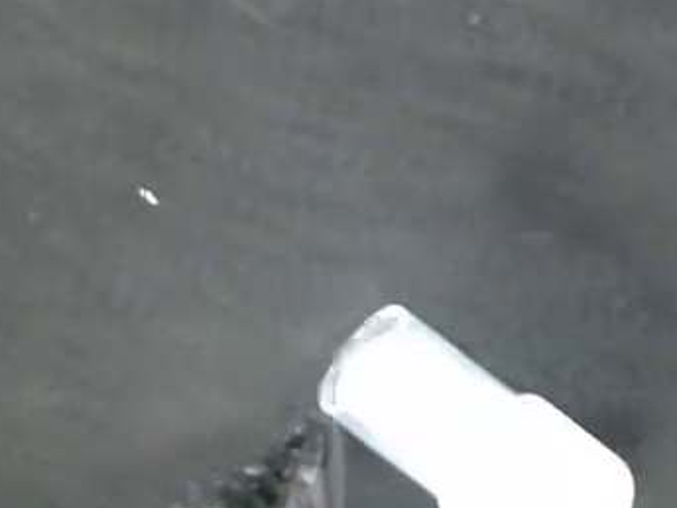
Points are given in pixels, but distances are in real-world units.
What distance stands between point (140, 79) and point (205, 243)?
23mm

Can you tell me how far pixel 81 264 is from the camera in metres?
0.12

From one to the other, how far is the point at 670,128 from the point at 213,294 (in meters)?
0.07

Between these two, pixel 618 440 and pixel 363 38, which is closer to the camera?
pixel 363 38

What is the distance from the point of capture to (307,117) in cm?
11.4

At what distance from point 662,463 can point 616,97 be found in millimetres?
66

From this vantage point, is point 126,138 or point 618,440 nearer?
point 126,138

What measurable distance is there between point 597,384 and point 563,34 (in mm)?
55

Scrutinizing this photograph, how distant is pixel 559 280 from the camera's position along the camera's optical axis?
0.413ft

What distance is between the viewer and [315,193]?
0.12 meters

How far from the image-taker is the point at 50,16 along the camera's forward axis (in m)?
0.11

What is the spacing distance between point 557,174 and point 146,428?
0.07 meters

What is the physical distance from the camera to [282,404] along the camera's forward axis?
135mm

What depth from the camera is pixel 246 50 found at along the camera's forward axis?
10.9 cm

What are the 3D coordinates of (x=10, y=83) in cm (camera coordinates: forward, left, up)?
(11.1, 3.8, 2.0)

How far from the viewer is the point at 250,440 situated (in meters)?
0.14

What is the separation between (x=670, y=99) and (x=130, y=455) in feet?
0.31

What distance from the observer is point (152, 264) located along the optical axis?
12.2 cm

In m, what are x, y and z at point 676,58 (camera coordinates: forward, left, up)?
(0.112, -0.042, 0.025)

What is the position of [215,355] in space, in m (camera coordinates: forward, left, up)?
(0.130, 0.018, -0.015)
